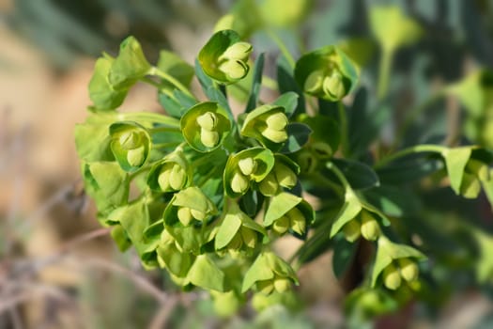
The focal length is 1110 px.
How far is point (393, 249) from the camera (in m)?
0.26
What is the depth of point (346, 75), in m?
0.26
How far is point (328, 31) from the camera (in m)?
0.37
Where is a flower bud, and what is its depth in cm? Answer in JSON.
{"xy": [238, 52], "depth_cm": 24.5}
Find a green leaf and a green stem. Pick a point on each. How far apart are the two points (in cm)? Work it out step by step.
Green leaf: at (255, 84), depth ≈ 26.3 cm
Green stem: at (410, 151), depth ≈ 28.8 cm
Gap across the image ≈ 4.3 cm
Depth gap = 28.8 − 26.3 = 2.5 cm
Straight-line distance = √(gap across the image² + depth gap²) = √(4.3² + 2.5²) = 5.0 cm
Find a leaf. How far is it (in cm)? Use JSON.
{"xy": [289, 85], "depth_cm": 27.7}
